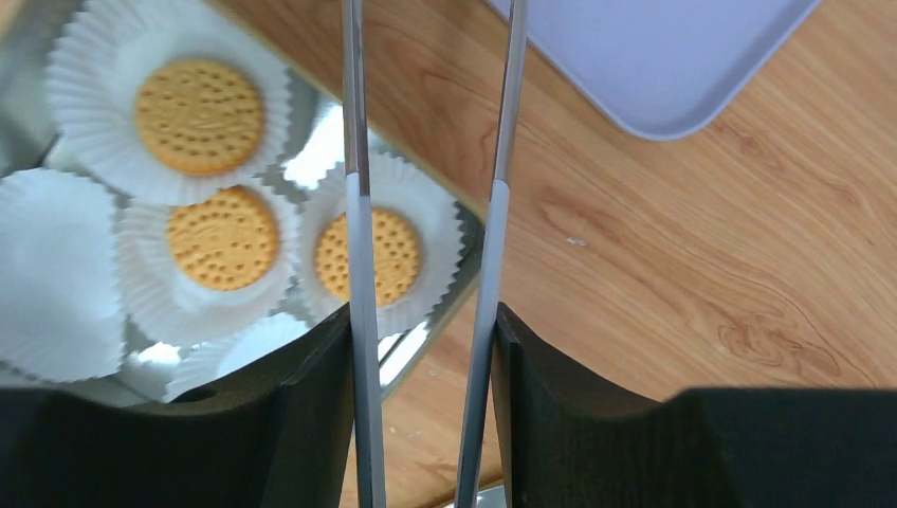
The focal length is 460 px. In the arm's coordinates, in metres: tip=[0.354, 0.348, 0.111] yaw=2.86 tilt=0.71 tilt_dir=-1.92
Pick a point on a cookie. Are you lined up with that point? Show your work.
Cookie: pixel (197, 103)
Going straight down, the gripper lands at: (423, 269)
Gap right in the picture ≈ -0.094 m
Gap up in the picture ≈ 0.073 m
Picture right, in the arm's axes = (cos(yaw), sin(yaw)) = (cos(2.86), sin(2.86)) = (-0.961, 0.278)
Picture up, in the arm's axes = (-sin(yaw), cos(yaw)) = (-0.278, -0.961)
Move = gap right · picture right + gap up · picture up = -0.094 · (-0.961, 0.278) + 0.073 · (-0.278, -0.961) = (0.070, -0.096) m
New position = tip + move = (0.354, 0.348) + (0.070, -0.096) = (0.424, 0.252) m
Distance to move = √(0.070² + (-0.096)²) = 0.119 m
Lined up (within 0.02 m)? 0.119 ≥ 0.02, so no
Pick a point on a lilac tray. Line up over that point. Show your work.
Lilac tray: pixel (658, 57)
Going straight down, the gripper lands at: (423, 269)
Gap right in the picture ≈ 0.112 m
Gap up in the picture ≈ 0.100 m
Picture right, in the arm's axes = (cos(yaw), sin(yaw)) = (cos(2.86), sin(2.86)) = (-0.961, 0.278)
Picture up, in the arm's axes = (-sin(yaw), cos(yaw)) = (-0.278, -0.961)
Move = gap right · picture right + gap up · picture up = 0.112 · (-0.961, 0.278) + 0.100 · (-0.278, -0.961) = (-0.135, -0.065) m
New position = tip + move = (0.354, 0.348) + (-0.135, -0.065) = (0.219, 0.283) m
Distance to move = √((-0.135)² + (-0.065)²) = 0.150 m
Lined up before moving (within 0.02 m)? 0.150 ≥ 0.02, so no
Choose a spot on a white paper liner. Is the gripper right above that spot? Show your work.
White paper liner: pixel (129, 36)
Going straight down, the gripper lands at: (423, 269)
Gap right in the picture ≈ -0.122 m
Gap up in the picture ≈ 0.100 m
Picture right, in the arm's axes = (cos(yaw), sin(yaw)) = (cos(2.86), sin(2.86)) = (-0.961, 0.278)
Picture up, in the arm's axes = (-sin(yaw), cos(yaw)) = (-0.278, -0.961)
Move = gap right · picture right + gap up · picture up = -0.122 · (-0.961, 0.278) + 0.100 · (-0.278, -0.961) = (0.089, -0.130) m
New position = tip + move = (0.354, 0.348) + (0.089, -0.130) = (0.443, 0.218) m
Distance to move = √(0.089² + (-0.130)²) = 0.158 m
Lined up (within 0.02 m)? 0.158 ≥ 0.02, so no
